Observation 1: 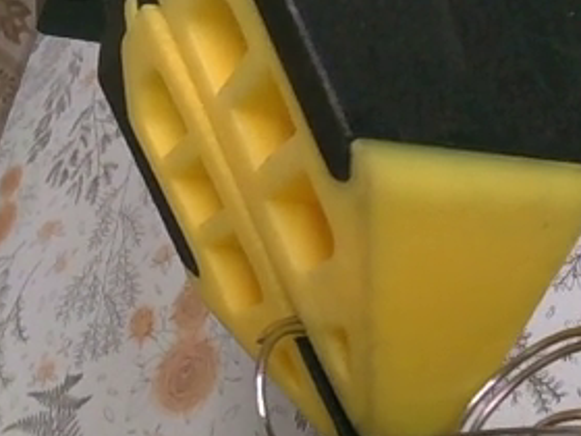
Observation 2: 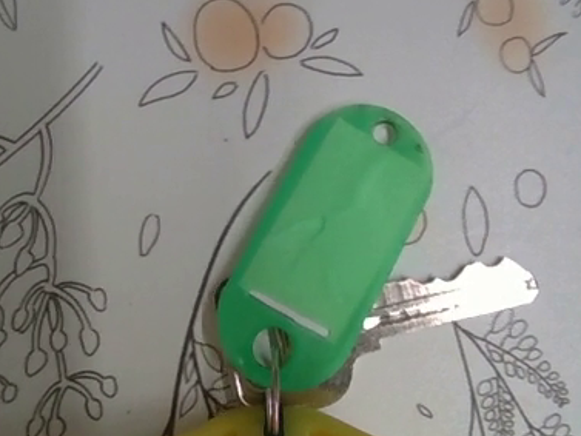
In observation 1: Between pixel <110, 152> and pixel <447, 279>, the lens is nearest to pixel <447, 279>.
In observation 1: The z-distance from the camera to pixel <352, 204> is 83 mm.
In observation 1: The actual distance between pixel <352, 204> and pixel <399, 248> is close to 7 mm.
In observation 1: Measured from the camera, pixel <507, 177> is 87 mm away.
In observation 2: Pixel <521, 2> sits 105 mm from the camera.
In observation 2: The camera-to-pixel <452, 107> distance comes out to 103 mm.
